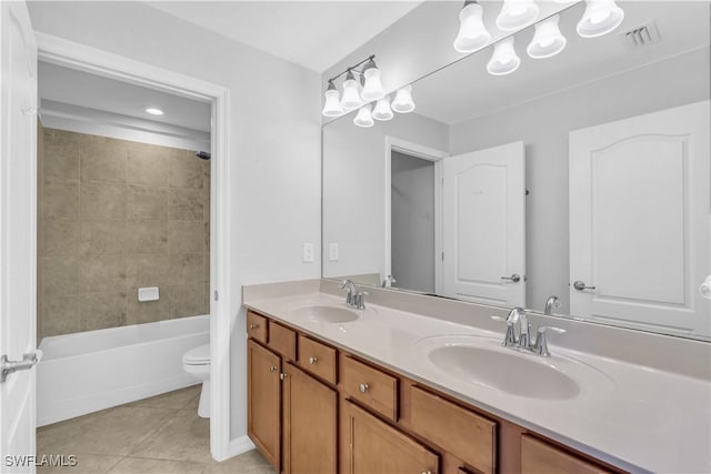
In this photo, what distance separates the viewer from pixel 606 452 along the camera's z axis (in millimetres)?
562

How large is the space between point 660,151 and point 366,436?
1227 mm

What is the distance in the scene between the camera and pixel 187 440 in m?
1.98

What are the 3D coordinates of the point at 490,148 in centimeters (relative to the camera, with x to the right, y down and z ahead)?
(57, -37, 139)

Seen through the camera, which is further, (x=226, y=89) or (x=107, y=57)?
(x=226, y=89)

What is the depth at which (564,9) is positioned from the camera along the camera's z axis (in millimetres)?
1120

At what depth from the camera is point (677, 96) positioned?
915mm

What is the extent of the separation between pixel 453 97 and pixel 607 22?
58 centimetres

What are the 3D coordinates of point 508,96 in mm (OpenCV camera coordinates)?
(608, -562, 1315)

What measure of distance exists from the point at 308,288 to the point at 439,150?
46.7 inches

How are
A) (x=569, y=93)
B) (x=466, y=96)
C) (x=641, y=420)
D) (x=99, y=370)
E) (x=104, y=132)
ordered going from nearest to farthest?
(x=641, y=420) < (x=569, y=93) < (x=466, y=96) < (x=99, y=370) < (x=104, y=132)

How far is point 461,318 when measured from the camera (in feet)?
4.64

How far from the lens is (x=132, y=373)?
98.1 inches

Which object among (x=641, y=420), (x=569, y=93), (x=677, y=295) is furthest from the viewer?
(x=569, y=93)

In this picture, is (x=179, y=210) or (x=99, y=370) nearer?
(x=99, y=370)

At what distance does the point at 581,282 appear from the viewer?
112cm

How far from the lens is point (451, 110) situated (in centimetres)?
151

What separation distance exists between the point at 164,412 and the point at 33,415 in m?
1.19

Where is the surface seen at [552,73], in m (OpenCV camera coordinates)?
(0.71, -0.59, 1.18)

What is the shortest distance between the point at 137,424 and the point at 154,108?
2.39 metres

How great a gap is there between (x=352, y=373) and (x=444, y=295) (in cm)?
61

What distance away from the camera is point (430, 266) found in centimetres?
164

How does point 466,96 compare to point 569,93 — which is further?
point 466,96
